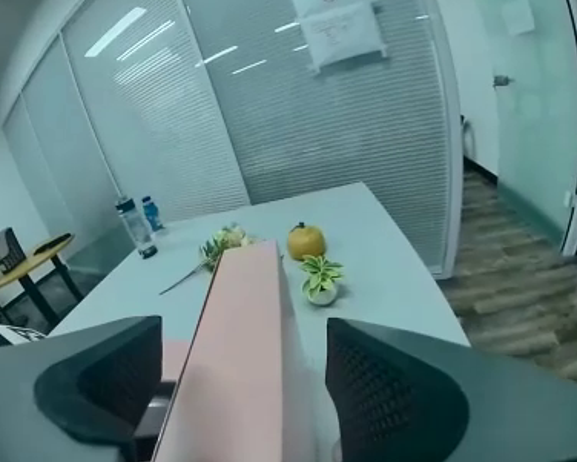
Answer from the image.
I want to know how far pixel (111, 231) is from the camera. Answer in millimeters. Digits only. 1801
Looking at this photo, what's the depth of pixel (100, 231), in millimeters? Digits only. 1855
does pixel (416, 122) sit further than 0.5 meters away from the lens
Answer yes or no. yes
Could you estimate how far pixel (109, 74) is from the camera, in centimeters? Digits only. 103.0
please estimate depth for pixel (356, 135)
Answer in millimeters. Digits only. 1077
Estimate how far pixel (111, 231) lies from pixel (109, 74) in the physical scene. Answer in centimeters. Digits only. 142.6
